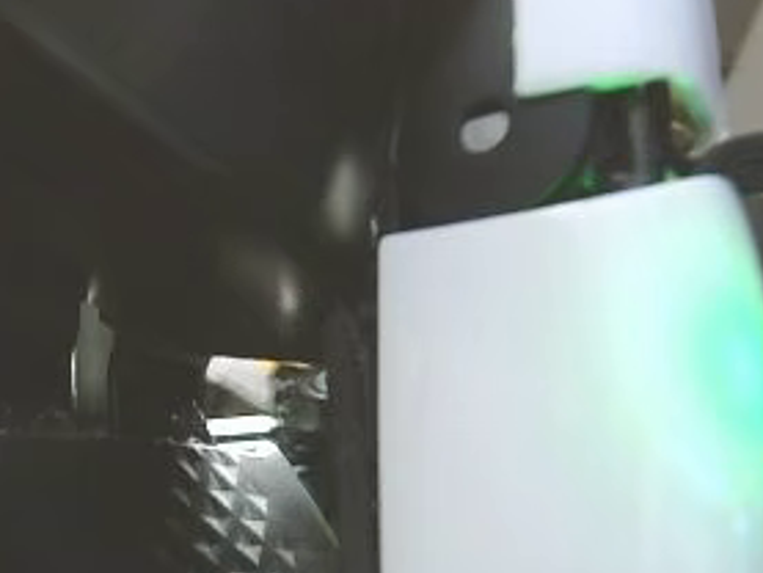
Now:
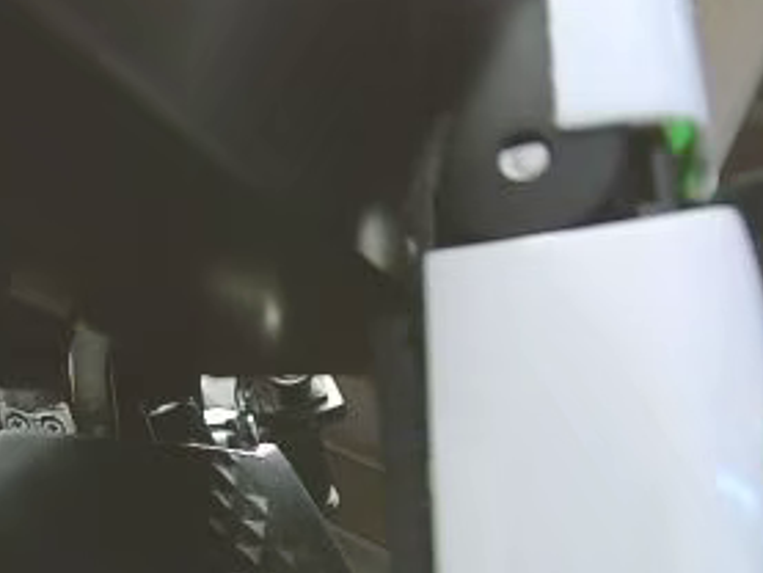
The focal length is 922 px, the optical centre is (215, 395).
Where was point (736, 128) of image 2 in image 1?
out of view
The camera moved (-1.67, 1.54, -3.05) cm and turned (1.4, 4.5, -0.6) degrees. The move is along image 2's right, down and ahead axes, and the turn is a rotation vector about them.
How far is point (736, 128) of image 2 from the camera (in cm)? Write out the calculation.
Same point in image 1: out of view, so can't triangulate
Estimated depth ≈ 172.1 cm
